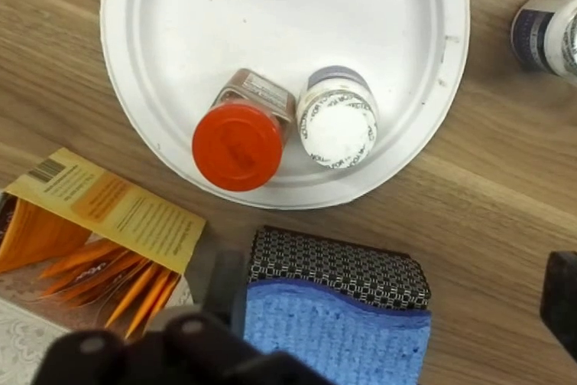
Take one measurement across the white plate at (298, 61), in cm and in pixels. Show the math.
Physical size ≈ 21.7 cm
Endpoints: (106, 61), (464, 61)
Size in the image = 464 − 106 = 358 px
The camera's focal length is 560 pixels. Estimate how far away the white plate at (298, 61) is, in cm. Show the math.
Distance from the camera = focal length × physical size ÷ size in the image = 560 × 21.7 ÷ 358 = 33.9 cm
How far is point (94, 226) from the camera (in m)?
0.32
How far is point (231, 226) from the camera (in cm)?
40.1
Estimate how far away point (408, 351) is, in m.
0.33
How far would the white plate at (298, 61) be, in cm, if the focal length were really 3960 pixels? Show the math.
Distance from the camera = focal length × physical size ÷ size in the image = 3960 × 21.7 ÷ 358 = 240.0 cm
